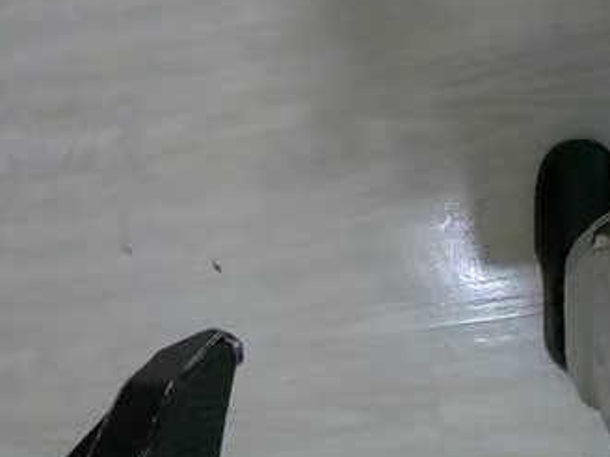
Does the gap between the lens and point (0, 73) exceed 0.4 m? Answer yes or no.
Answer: yes
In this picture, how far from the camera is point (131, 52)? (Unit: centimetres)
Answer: 62.8 cm
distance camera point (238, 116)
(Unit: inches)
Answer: 24.3 in
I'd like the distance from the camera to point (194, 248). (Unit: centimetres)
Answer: 65.0 cm
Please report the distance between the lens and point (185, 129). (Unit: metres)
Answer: 0.630 m
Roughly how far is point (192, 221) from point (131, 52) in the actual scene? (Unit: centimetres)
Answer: 14.3 cm
